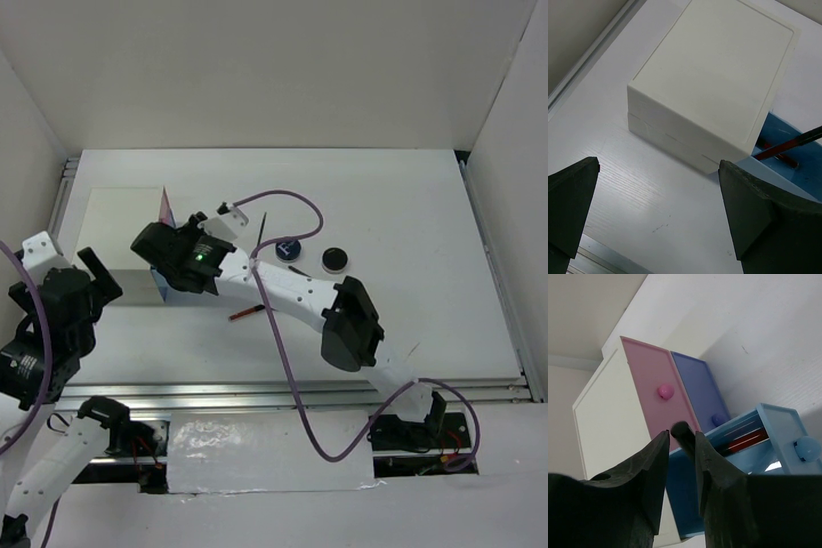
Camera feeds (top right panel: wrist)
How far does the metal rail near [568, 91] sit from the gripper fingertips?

0.347 meters

